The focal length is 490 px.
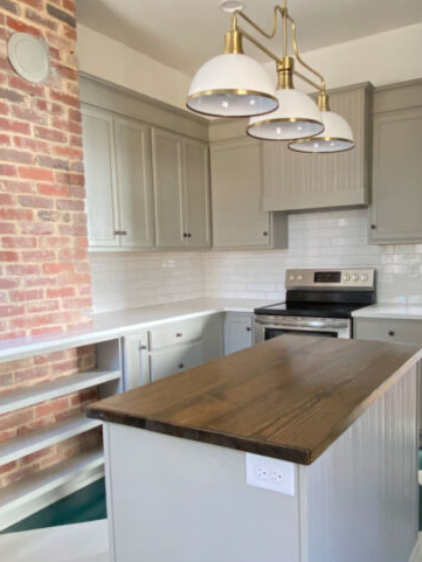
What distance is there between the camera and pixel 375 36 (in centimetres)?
374

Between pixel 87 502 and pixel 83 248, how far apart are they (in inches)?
57.9

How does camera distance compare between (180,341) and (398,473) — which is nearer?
(398,473)

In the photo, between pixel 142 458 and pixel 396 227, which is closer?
pixel 142 458

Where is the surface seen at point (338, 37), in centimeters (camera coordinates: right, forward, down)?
(99, 380, -184)

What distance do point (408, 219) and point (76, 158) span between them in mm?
2205

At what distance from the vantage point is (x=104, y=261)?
3669 mm

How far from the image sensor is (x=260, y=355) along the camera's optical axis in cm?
200

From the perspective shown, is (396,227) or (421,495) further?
(396,227)

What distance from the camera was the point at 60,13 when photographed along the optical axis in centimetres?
291

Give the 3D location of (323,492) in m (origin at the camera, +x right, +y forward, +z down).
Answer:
(0.27, 1.13, 0.51)

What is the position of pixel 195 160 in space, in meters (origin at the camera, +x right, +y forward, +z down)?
(-0.11, 4.17, -0.99)

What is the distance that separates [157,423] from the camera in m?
1.23

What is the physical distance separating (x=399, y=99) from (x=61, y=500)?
3.31 metres

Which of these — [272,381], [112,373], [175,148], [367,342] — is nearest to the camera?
[272,381]

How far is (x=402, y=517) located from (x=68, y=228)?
230 cm

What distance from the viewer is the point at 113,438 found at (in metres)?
1.37

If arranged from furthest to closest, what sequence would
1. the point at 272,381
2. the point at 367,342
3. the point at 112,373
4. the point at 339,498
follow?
the point at 112,373, the point at 367,342, the point at 272,381, the point at 339,498

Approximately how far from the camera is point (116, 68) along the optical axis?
149 inches

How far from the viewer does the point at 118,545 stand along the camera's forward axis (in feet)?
4.57

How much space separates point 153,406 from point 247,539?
425 millimetres

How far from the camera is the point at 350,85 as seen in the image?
3443 millimetres

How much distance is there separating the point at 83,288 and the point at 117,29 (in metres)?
1.91
